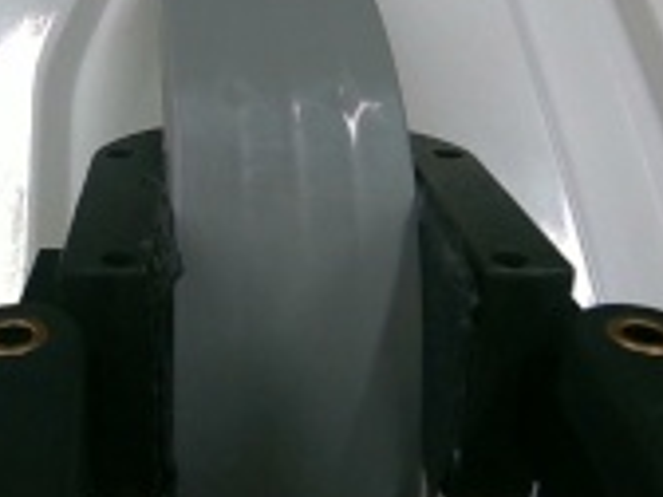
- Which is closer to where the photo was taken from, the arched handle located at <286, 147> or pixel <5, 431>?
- Pixel <5, 431>.
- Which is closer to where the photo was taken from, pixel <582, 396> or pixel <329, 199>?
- Pixel <582, 396>.
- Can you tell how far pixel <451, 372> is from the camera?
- 87 millimetres.
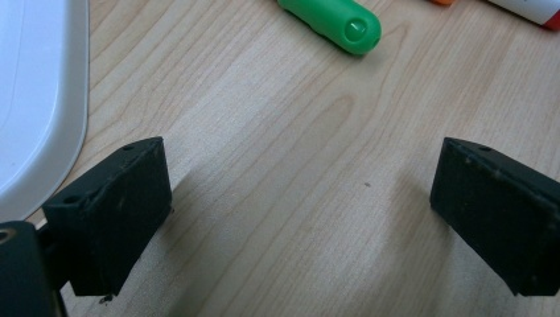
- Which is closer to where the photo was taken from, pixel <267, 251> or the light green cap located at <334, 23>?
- Pixel <267, 251>.
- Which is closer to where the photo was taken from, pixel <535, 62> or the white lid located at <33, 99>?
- The white lid located at <33, 99>.
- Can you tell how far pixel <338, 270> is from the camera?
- 88 millimetres.
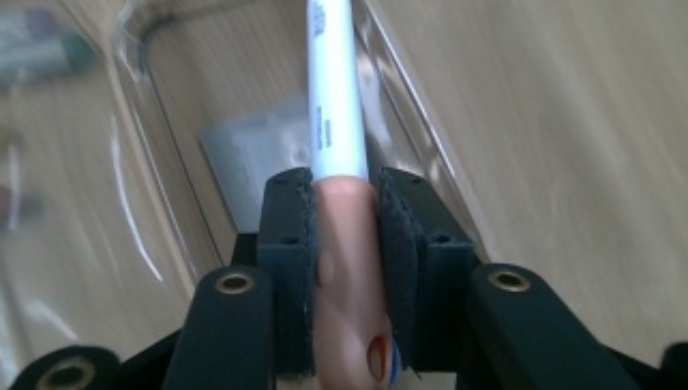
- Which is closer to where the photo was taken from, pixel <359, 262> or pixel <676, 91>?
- Pixel <359, 262>.
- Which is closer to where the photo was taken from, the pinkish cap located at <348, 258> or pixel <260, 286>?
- Pixel <260, 286>.
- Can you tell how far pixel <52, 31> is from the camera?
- 191 millimetres.
